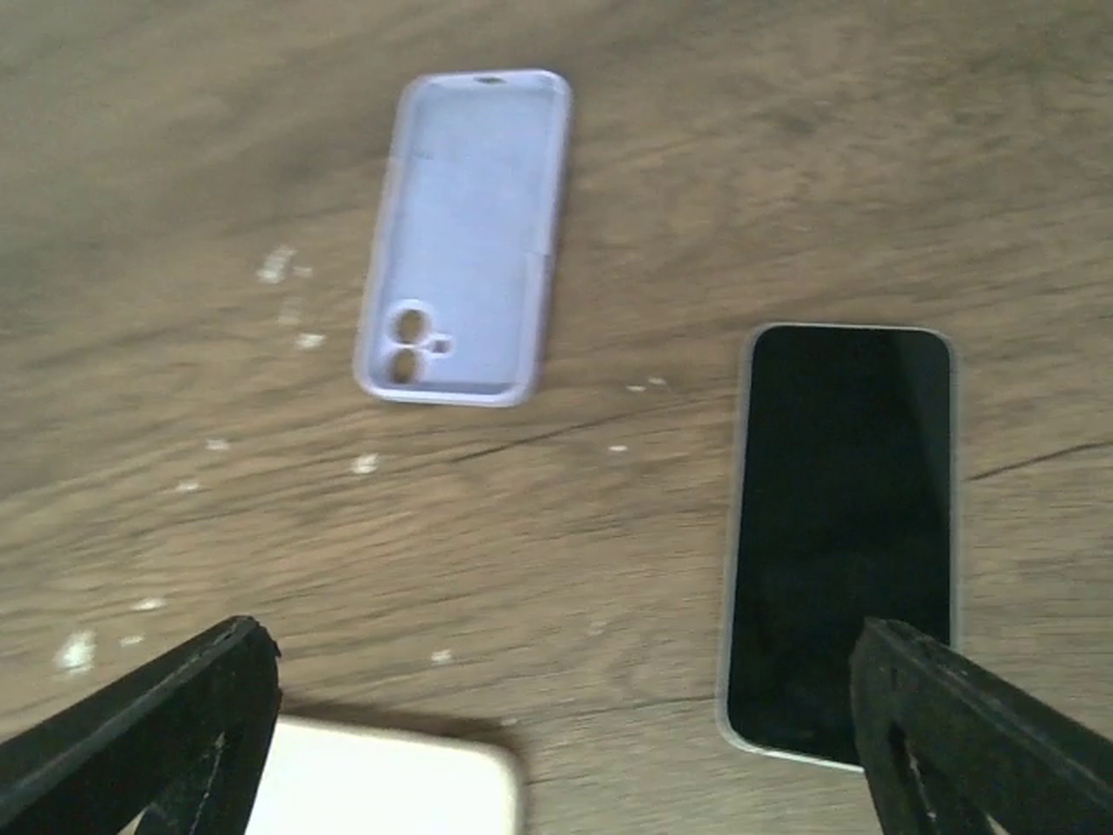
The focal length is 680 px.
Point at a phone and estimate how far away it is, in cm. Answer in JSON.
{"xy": [844, 496], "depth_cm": 23.0}
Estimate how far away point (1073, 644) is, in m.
0.211
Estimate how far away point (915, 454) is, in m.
0.227
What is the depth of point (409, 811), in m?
0.247
